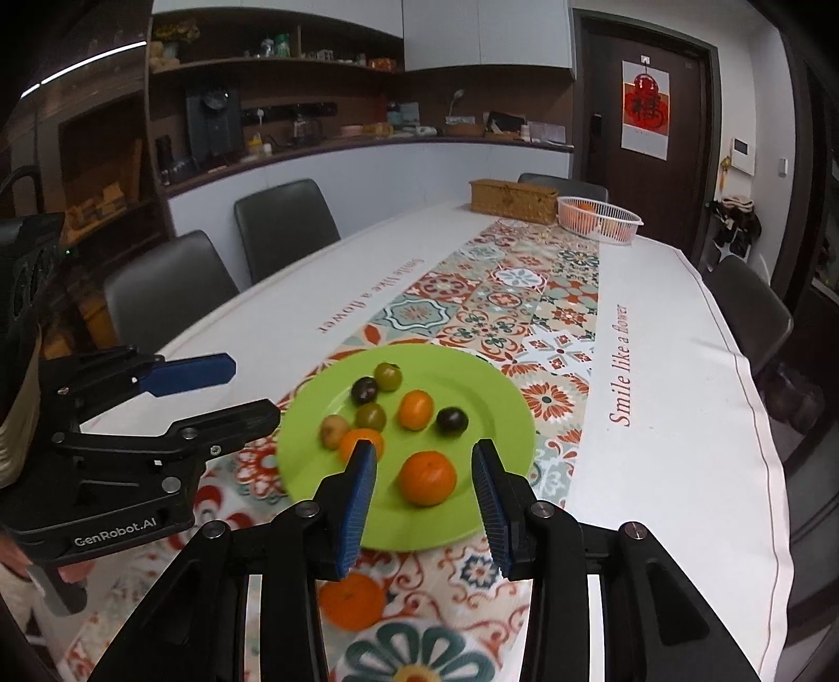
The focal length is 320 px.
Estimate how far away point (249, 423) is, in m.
0.12
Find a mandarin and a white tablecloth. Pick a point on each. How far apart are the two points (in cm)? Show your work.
Mandarin: at (426, 478), depth: about 21.1 cm
White tablecloth: at (682, 420), depth: about 27.1 cm
Difference in the image plane: about 28.5 cm
Depth difference = 27.1 - 21.1 = 6.0 cm
Total distance = sqrt(difference in the image plane^2 + depth difference^2) = sqrt(28.5^2 + 6.0^2) = 29.1 cm
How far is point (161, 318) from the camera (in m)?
0.65
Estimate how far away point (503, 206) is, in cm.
86.5
